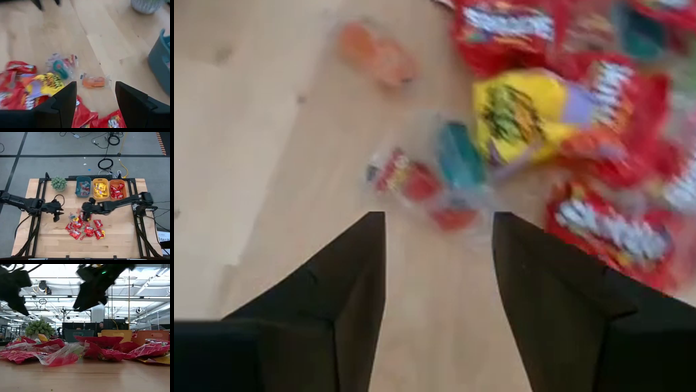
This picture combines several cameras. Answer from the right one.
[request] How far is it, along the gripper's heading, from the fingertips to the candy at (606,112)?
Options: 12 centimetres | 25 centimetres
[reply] 12 centimetres
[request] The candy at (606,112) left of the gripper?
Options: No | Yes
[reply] No
